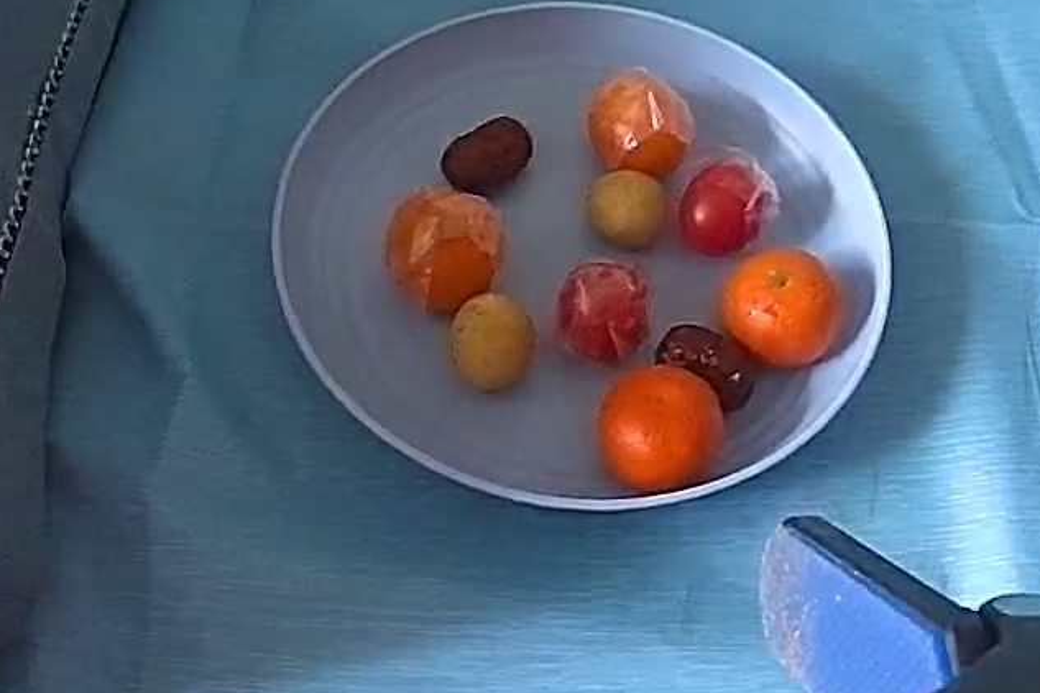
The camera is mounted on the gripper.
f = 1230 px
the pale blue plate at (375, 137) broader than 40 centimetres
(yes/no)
No.
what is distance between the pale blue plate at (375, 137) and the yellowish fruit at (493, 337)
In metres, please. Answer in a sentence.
The pale blue plate at (375, 137) and the yellowish fruit at (493, 337) are 0.092 metres apart.
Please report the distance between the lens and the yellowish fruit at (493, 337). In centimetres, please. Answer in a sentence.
In this image, the depth of the yellowish fruit at (493, 337) is roughly 36.4 centimetres.
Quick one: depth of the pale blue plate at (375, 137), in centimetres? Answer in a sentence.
The pale blue plate at (375, 137) lies at roughly 41.9 centimetres from the camera.
